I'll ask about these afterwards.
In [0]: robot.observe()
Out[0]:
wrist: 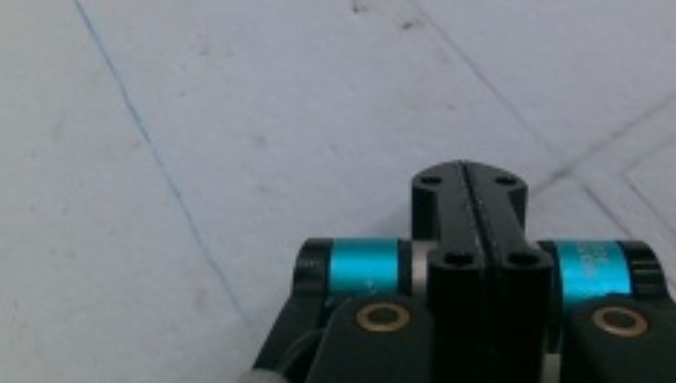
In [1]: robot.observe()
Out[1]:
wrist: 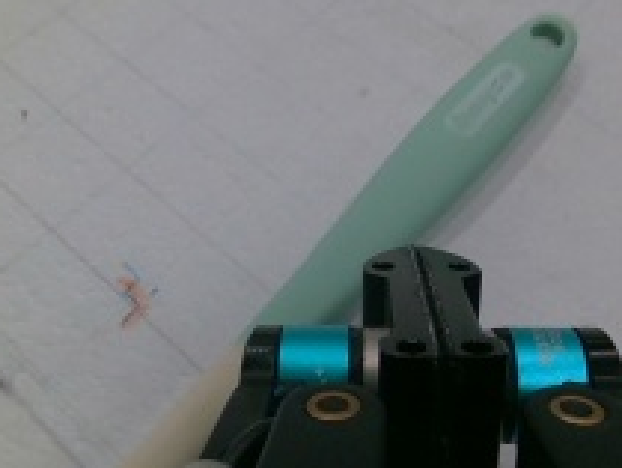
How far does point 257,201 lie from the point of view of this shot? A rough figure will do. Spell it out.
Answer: fourteen centimetres
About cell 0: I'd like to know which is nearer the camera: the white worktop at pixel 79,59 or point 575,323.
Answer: point 575,323
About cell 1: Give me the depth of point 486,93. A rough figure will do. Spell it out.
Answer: fourteen centimetres
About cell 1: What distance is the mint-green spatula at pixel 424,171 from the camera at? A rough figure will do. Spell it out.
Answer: thirteen centimetres
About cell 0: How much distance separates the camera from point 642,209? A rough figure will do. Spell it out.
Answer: eleven centimetres
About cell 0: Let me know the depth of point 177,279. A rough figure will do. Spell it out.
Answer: twelve centimetres
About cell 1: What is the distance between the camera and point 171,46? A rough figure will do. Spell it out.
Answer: sixteen centimetres
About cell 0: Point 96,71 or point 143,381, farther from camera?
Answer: point 96,71
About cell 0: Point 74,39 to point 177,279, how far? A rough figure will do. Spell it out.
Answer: seven centimetres
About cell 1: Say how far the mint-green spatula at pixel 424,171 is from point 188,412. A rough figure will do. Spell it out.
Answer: seven centimetres
